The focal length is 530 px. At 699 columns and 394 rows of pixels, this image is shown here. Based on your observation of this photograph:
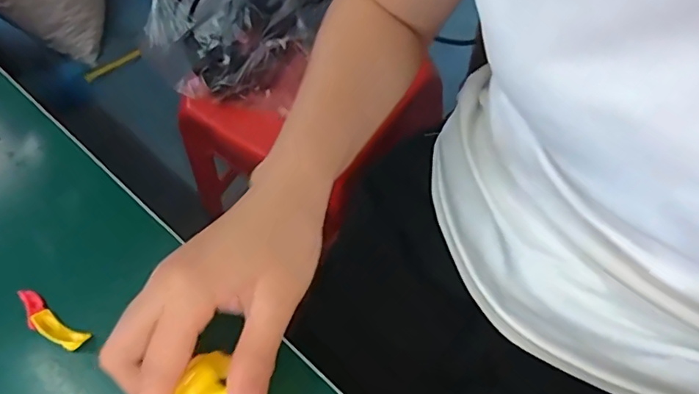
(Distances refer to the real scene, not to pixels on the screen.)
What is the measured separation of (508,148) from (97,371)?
0.284 metres

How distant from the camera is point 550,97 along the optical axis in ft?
0.836

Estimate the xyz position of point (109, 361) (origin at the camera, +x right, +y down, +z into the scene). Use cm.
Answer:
(-10.9, 7.4, 23.3)

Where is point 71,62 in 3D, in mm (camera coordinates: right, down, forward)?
(-739, -356, 1372)

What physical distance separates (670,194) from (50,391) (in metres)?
0.323

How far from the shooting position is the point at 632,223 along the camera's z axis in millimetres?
275

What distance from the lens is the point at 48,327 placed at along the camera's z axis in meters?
0.292

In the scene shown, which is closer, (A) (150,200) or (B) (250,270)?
(B) (250,270)

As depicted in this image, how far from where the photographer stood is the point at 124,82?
1.294 meters

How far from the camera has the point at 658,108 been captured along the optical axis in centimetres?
21.7

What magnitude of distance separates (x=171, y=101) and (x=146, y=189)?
0.229 meters

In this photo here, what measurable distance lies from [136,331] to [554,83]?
0.220 metres

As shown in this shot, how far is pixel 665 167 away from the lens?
22.9cm

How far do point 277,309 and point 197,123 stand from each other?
0.563m

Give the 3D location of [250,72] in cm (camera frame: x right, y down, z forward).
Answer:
(-12.6, -15.9, 67.1)

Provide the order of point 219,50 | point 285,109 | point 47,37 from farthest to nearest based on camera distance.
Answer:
point 47,37
point 285,109
point 219,50

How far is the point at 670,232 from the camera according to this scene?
0.830ft

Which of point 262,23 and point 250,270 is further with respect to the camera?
point 262,23

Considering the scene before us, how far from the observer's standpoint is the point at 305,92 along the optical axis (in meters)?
0.336

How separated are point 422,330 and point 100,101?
43.38 inches

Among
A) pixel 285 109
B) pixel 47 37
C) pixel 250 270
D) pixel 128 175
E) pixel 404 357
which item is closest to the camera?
pixel 250 270

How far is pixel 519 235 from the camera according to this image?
0.350 metres
